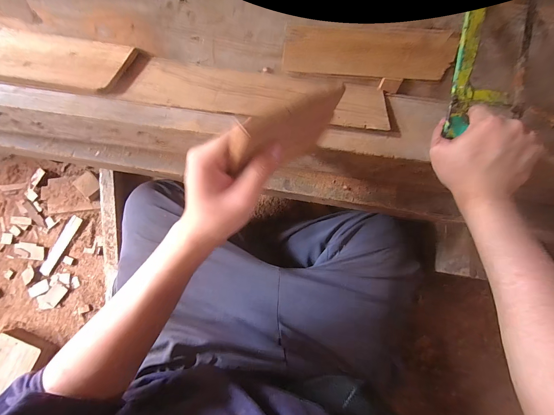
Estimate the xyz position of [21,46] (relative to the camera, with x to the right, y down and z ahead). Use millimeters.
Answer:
(-379, -238, 395)

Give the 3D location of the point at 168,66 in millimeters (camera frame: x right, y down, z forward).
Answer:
(-170, -220, 416)

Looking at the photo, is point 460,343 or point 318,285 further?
point 460,343

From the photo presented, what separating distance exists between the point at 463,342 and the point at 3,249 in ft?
3.80

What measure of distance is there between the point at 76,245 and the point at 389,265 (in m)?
0.74

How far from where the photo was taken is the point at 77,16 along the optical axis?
1.319 ft

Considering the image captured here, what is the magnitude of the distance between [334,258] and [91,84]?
0.48 meters

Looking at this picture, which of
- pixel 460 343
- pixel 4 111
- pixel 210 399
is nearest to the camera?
pixel 210 399

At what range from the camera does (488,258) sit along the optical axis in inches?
11.53

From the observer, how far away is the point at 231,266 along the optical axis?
43.8 cm

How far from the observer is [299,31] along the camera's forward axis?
39.0 centimetres

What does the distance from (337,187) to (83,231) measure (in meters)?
0.65

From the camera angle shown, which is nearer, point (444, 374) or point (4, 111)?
point (4, 111)

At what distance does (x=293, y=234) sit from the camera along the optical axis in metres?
0.57

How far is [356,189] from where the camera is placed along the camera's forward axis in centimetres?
41.1

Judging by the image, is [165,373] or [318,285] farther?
[318,285]

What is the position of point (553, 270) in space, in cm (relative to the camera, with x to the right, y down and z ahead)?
(26.4, 6.0, 25.5)

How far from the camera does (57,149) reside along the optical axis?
0.42 meters

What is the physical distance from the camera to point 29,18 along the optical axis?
0.41 metres

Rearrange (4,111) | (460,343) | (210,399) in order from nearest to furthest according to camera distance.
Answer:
(210,399)
(4,111)
(460,343)

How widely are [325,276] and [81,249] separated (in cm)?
61.5

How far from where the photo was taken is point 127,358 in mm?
296

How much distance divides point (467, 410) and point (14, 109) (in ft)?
3.48
